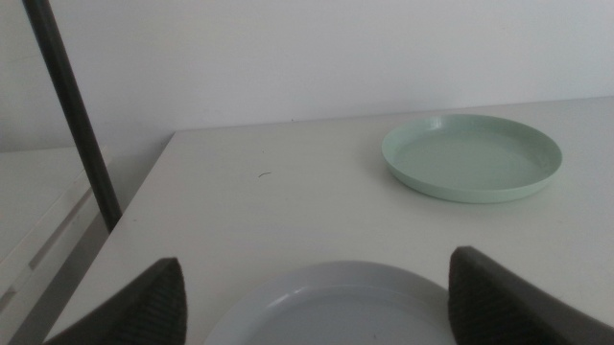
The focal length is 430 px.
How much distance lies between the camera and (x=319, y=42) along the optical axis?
1.981 feet

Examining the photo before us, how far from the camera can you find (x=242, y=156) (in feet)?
1.920

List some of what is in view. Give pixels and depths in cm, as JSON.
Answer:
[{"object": "grey bowl", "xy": [337, 305], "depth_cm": 33.1}]

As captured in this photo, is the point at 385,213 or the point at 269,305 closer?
the point at 269,305

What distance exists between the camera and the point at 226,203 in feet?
1.582

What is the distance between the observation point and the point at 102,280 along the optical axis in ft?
1.270

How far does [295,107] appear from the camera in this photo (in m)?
0.650

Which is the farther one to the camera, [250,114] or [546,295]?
[250,114]

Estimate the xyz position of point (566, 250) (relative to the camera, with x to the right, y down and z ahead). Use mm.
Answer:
(221, 66, 371)

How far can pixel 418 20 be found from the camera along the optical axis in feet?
1.925

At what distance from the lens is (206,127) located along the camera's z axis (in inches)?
26.49

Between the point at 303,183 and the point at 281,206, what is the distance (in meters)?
0.053

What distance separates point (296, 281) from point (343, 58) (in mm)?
371

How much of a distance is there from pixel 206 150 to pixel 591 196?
46.6 cm

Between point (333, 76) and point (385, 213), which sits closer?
point (385, 213)

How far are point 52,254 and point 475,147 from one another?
52.0 centimetres

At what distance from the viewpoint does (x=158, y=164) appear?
1.926 ft

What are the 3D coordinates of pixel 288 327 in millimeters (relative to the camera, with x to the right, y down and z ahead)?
(-13, 113, 317)
